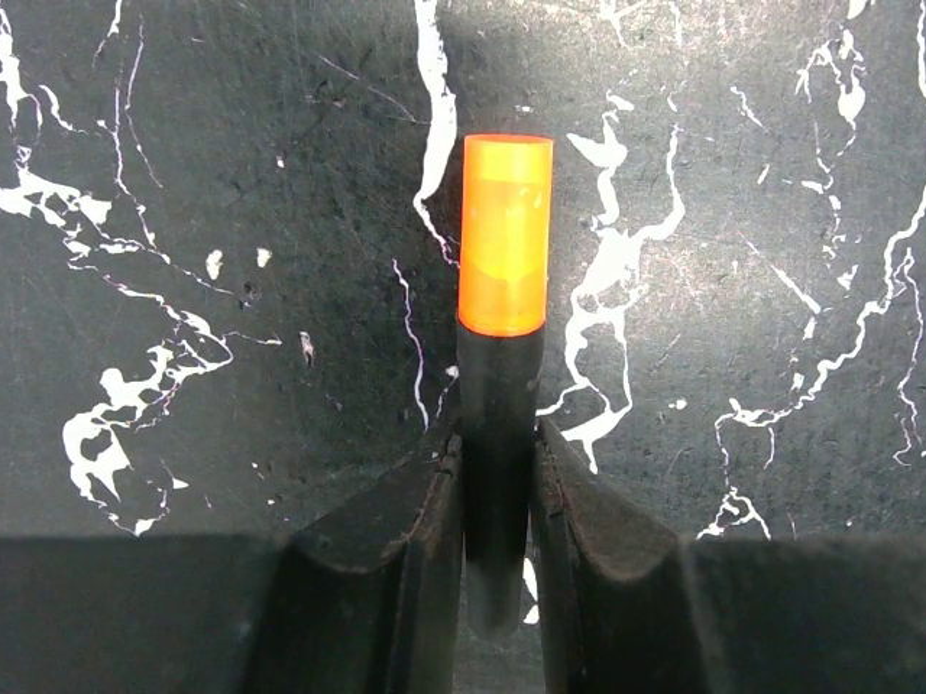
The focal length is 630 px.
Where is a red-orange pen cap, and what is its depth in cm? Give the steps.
Pixel: (507, 162)
Opposite edges: (501, 336), (509, 135)
Span in pixels = sqrt((509 - 501)^2 + (336 - 135)^2) = 201 px
True span ≈ 3.5 cm
Distance from the camera = focal length * true span / span in pixels = 630 * 3.5 / 201 = 11.0 cm
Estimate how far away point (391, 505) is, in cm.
9.0
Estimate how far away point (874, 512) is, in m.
0.18
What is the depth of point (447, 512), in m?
0.10
